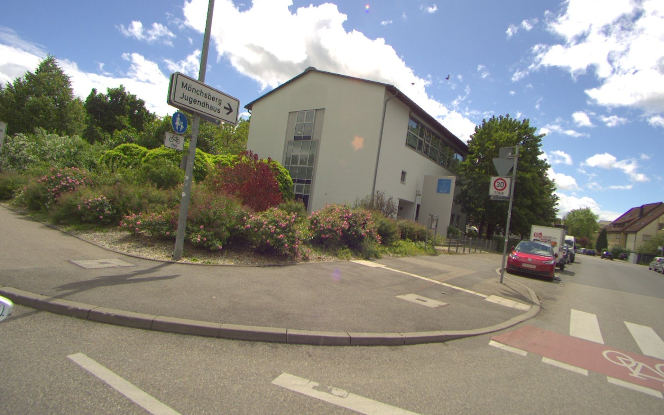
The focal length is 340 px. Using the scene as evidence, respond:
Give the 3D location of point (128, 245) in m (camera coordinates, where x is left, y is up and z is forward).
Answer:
(5.04, -0.69, 8.39)

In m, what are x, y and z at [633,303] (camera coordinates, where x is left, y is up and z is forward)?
(-9.75, -2.71, 11.09)

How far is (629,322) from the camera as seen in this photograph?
8.00m

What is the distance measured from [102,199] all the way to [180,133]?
4964mm

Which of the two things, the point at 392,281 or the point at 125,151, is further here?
the point at 125,151

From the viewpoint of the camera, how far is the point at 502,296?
8.65 metres

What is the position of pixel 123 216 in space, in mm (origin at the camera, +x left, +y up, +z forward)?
(6380, 4, 10394)

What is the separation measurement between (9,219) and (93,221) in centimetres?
419

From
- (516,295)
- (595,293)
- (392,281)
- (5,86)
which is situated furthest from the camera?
(5,86)

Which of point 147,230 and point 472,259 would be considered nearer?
point 147,230

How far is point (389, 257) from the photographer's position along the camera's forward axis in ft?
41.9

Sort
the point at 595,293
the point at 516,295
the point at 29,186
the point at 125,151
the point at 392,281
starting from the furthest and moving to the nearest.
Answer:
1. the point at 125,151
2. the point at 29,186
3. the point at 595,293
4. the point at 516,295
5. the point at 392,281

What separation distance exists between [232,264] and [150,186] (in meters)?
5.48

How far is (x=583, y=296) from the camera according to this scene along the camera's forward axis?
11.0 metres

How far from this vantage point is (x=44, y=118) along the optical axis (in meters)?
24.7

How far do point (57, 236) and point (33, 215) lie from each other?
550cm

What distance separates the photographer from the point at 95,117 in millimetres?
36236

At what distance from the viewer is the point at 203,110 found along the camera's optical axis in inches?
283

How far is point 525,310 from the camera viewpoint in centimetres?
771

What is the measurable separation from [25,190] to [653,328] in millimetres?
22815

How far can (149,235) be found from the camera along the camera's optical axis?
9.29 meters

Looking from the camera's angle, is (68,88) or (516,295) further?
(68,88)

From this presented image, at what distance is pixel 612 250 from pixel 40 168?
101 meters
